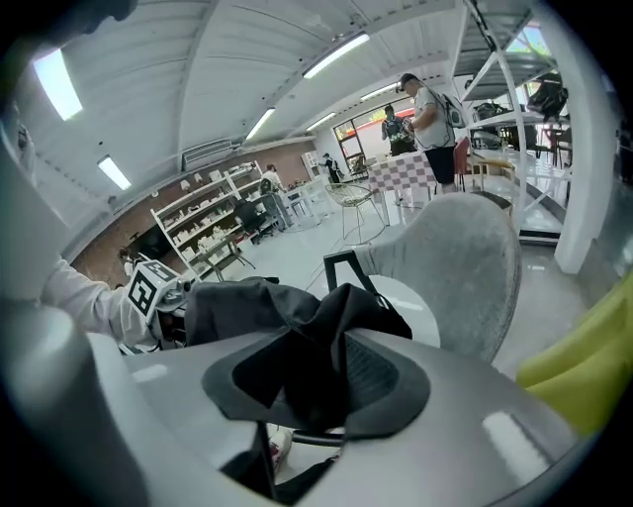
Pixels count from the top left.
In camera coordinates, the spot at pixel (426, 176) has a depth of 118.0 cm.
In camera coordinates, the spot at pixel (219, 231) has a depth of 315.2 cm.
In camera coordinates, the spot at pixel (338, 210) has a depth of 313.6 cm.
In camera coordinates, the spot at pixel (200, 197) has a depth of 311.1 cm.
In camera coordinates, the spot at pixel (392, 299) has a depth of 107.9 cm.
In camera coordinates, the spot at pixel (453, 215) has a depth of 19.4 cm.
The camera is separated from the spot at pixel (443, 164) by 105.5 cm.
